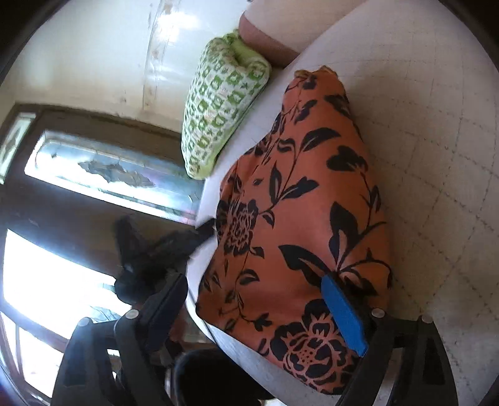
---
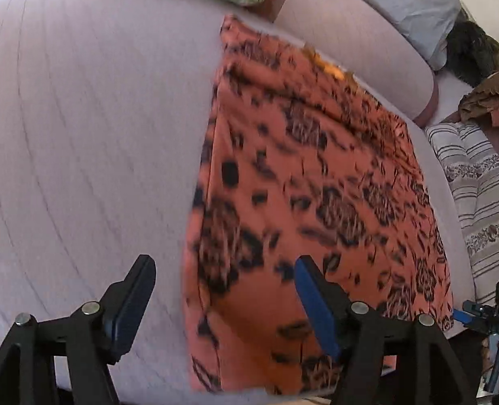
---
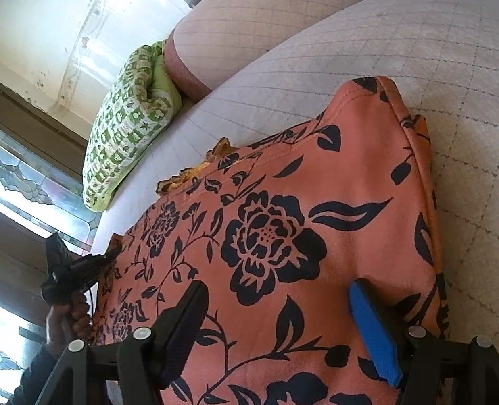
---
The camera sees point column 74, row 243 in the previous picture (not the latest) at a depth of thirteen centimetres.
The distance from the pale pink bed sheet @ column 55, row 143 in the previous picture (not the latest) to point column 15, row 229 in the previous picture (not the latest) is eight centimetres.
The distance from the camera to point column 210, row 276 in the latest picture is seventeen centimetres.
